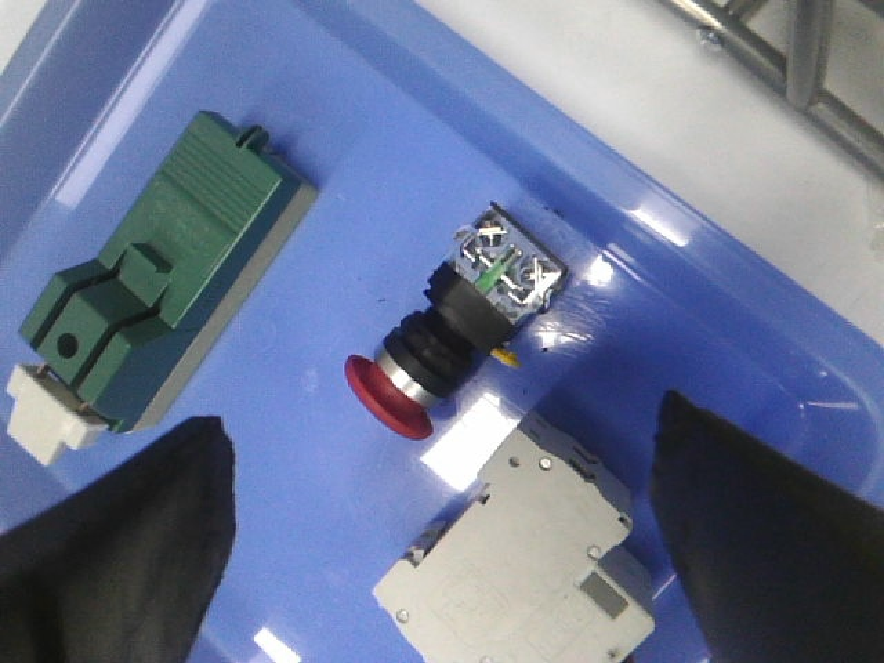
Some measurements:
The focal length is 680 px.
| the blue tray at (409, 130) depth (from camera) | 0.253 meters |
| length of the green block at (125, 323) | 0.106 meters |
